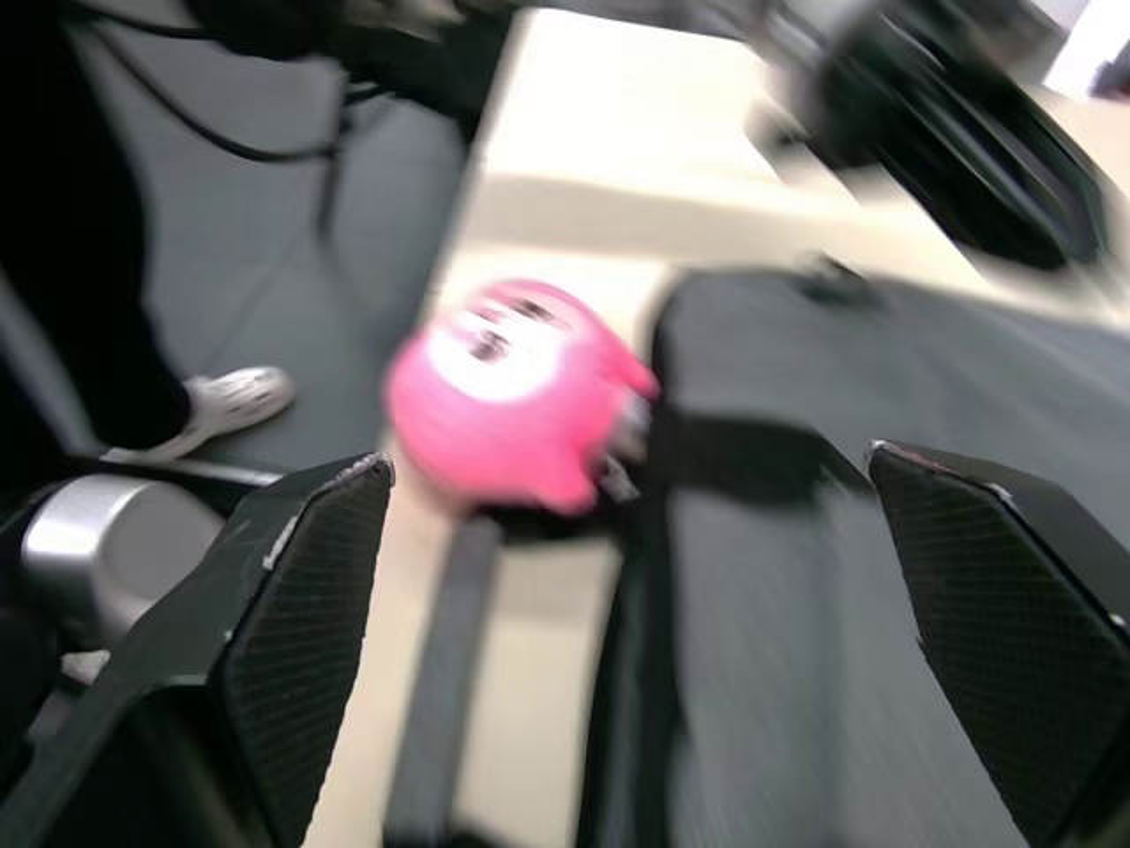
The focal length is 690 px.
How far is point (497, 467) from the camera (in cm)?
21.5
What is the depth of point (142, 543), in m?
0.35
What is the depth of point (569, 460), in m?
0.22
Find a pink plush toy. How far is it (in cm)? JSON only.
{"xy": [516, 389], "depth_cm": 21.6}
